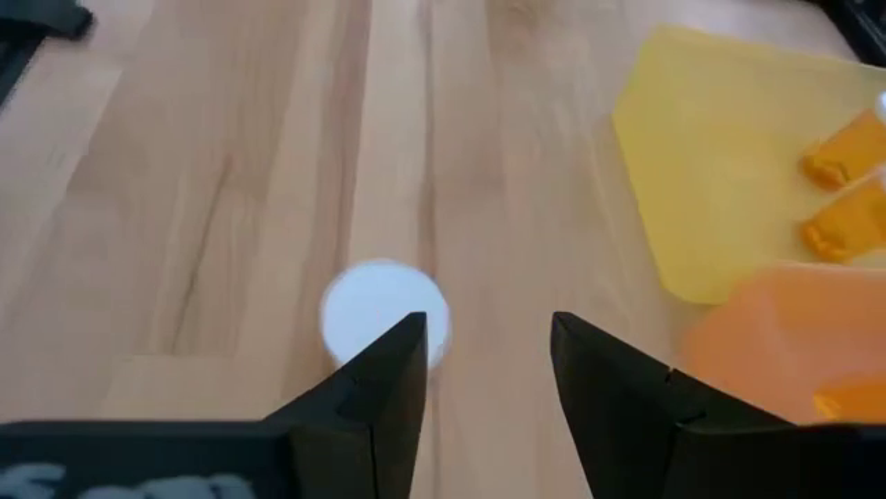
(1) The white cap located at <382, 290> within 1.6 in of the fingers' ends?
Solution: no
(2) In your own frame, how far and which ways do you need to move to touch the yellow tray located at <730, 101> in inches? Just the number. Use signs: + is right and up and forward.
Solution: (8.5, 1.7, 11.0)
